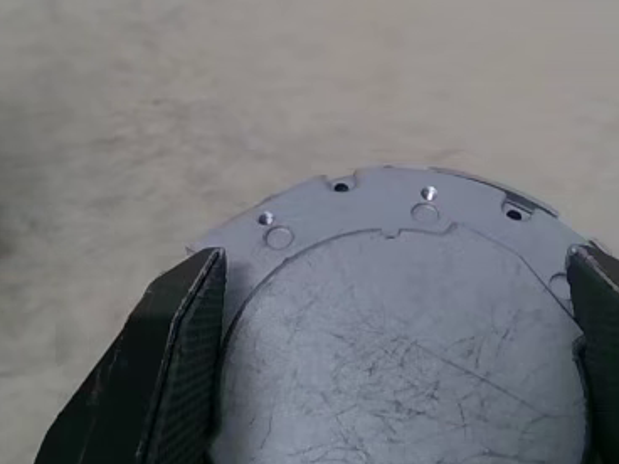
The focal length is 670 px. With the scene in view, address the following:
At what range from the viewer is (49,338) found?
126 mm

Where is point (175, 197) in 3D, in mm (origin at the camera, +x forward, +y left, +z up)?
(146, 29, 8)

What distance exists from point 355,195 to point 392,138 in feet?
0.146

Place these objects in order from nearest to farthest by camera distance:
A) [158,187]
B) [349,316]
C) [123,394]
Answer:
[123,394]
[349,316]
[158,187]

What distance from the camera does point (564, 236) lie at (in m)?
0.112

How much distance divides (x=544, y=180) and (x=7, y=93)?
0.134m

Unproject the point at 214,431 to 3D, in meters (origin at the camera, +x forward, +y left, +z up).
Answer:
(0.095, 0.013, -0.027)

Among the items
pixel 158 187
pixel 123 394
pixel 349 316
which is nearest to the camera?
pixel 123 394

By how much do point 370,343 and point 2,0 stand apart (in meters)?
0.165

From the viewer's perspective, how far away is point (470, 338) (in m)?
0.100

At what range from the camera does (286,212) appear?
0.384 ft

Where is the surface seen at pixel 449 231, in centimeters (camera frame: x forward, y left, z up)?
(11.2, -2.4, 0.0)

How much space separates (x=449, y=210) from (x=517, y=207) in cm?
1.2

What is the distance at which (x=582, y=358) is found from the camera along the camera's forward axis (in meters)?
0.098

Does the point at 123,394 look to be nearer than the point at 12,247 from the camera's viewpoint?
Yes

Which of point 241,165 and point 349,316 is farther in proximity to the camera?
point 241,165

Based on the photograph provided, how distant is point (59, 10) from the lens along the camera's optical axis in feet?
0.632

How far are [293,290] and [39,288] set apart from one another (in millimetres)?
56

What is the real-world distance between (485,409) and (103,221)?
0.087m

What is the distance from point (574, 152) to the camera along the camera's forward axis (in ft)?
0.503

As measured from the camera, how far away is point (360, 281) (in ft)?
0.351

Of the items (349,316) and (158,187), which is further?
(158,187)

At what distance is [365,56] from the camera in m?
0.176
